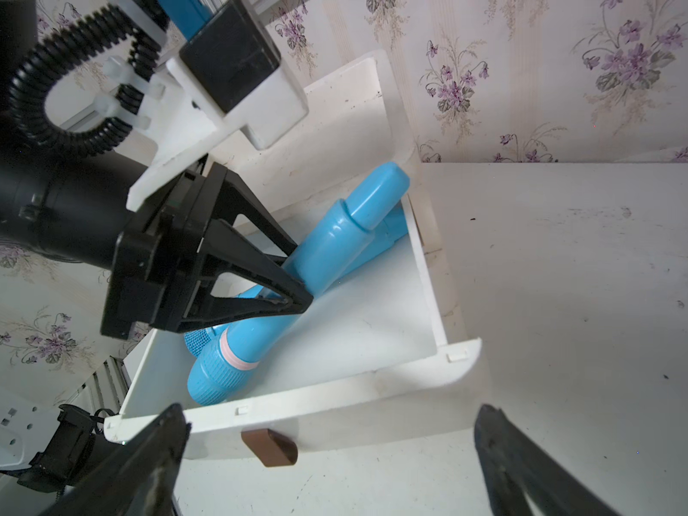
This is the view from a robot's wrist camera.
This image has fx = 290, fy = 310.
distance from camera to the drawer at (357, 394)? Answer: The estimated depth of the drawer at (357, 394) from the camera is 14.7 centimetres.
Does the gap between the lens and the blue microphone at (339, 237) exceed 40 centimetres? Reply YES or NO. Answer: NO
Estimate the distance between the camera and the point at (64, 341). Answer: The distance from the camera to the point at (64, 341) comes out to 60.7 centimetres.
